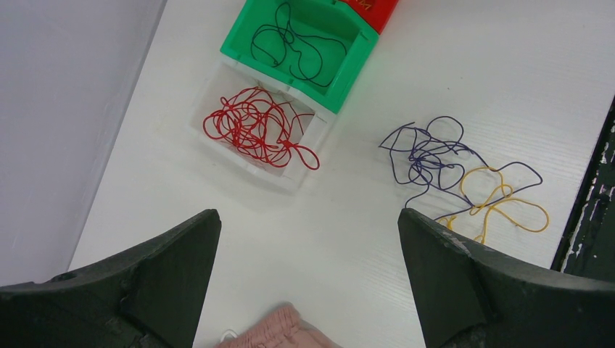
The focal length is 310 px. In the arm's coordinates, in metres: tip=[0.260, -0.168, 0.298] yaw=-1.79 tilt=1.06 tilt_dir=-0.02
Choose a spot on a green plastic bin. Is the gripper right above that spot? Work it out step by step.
Green plastic bin: pixel (327, 25)
Spot straight below the gripper: (384, 216)
Error right in the image ≈ -0.063 m
Error up in the image ≈ 0.267 m
Image right, in the arm's axes = (cos(yaw), sin(yaw)) = (cos(-1.79), sin(-1.79)) = (-0.217, -0.976)
Image up, in the arm's axes = (-sin(yaw), cos(yaw)) = (0.976, -0.217)
Move = error right · image right + error up · image up = -0.063 · (-0.217, -0.976) + 0.267 · (0.976, -0.217) = (0.274, 0.004) m
Goal = tip + move = (0.260, -0.168) + (0.274, 0.004) = (0.534, -0.164) m
Length of the move = √(0.274² + 0.004²) = 0.274 m
Lined up (within 0.02 m)? 0.274 ≥ 0.02, so no
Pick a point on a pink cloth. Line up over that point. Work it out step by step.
Pink cloth: pixel (278, 333)
Spot straight below the gripper: (384, 216)
Error right in the image ≈ -0.141 m
Error up in the image ≈ -0.153 m
Image right, in the arm's axes = (cos(yaw), sin(yaw)) = (cos(-1.79), sin(-1.79)) = (-0.217, -0.976)
Image up, in the arm's axes = (-sin(yaw), cos(yaw)) = (0.976, -0.217)
Move = error right · image right + error up · image up = -0.141 · (-0.217, -0.976) + (-0.153) · (0.976, -0.217) = (-0.119, 0.171) m
Goal = tip + move = (0.260, -0.168) + (-0.119, 0.171) = (0.141, 0.003) m
Length of the move = √((-0.119)² + 0.171²) = 0.208 m
Lined up before moving (within 0.02 m)? 0.208 ≥ 0.02, so no
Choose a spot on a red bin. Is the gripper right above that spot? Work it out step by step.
Red bin: pixel (378, 17)
Spot straight below the gripper: (384, 216)
Error right in the image ≈ 0.009 m
Error up in the image ≈ 0.258 m
Image right, in the arm's axes = (cos(yaw), sin(yaw)) = (cos(-1.79), sin(-1.79)) = (-0.217, -0.976)
Image up, in the arm's axes = (-sin(yaw), cos(yaw)) = (0.976, -0.217)
Move = error right · image right + error up · image up = 0.009 · (-0.217, -0.976) + 0.258 · (0.976, -0.217) = (0.250, -0.065) m
Goal = tip + move = (0.260, -0.168) + (0.250, -0.065) = (0.510, -0.233) m
Length of the move = √(0.250² + (-0.065)²) = 0.258 m
Lined up (within 0.02 m)? 0.258 ≥ 0.02, so no
